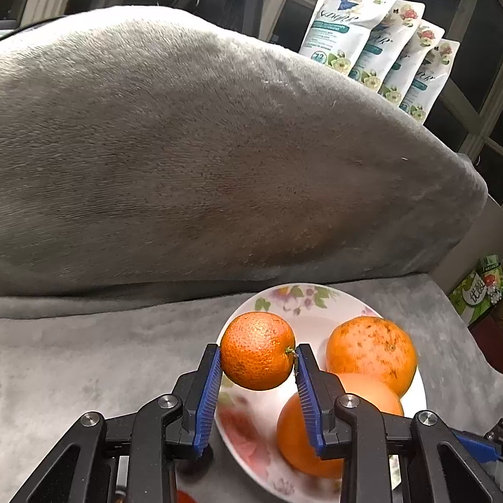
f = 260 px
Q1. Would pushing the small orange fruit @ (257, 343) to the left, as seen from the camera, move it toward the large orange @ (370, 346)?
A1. no

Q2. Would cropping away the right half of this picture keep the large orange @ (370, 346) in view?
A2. no

